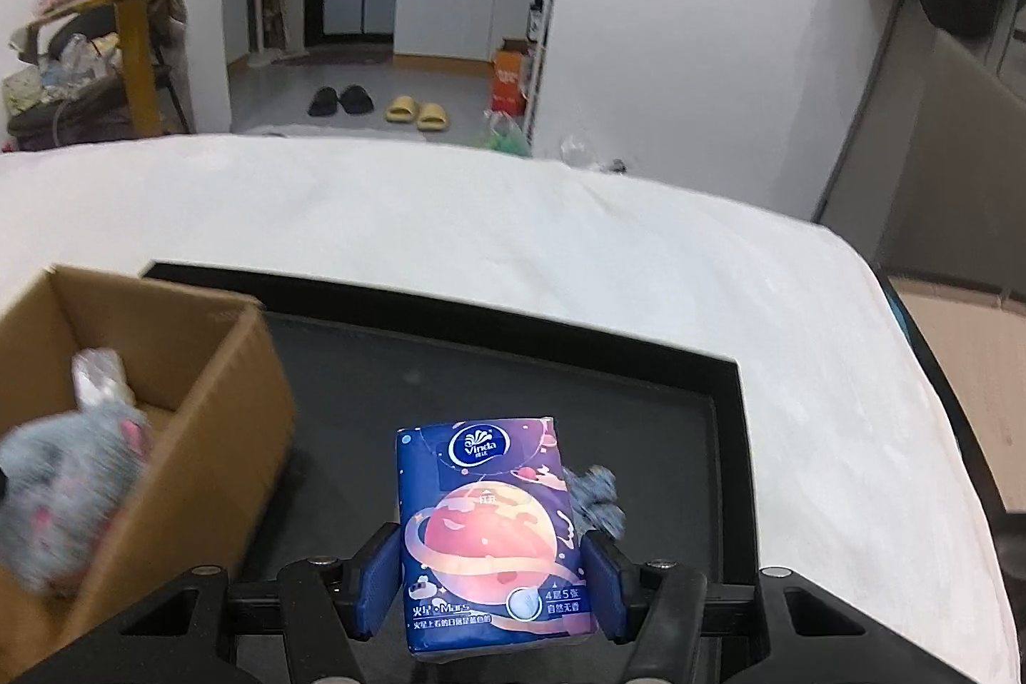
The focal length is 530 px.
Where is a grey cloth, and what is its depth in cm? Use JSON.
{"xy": [72, 468], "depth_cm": 17.8}
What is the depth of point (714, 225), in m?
0.515
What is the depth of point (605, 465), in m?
0.295
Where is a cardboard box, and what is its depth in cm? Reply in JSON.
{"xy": [508, 85], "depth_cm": 178.9}
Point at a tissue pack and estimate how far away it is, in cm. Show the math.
Position in the image: (493, 571)
Edges: (404, 541), (573, 526)
Apparent size = sqrt((573 - 404)^2 + (541 - 526)^2) = 170 px
True size ≈ 4.2 cm
Distance from the camera = focal length * true size / apparent size = 530 * 4.2 / 170 = 13.1 cm
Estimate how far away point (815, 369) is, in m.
0.375
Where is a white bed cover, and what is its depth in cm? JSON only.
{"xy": [865, 498], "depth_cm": 29.2}
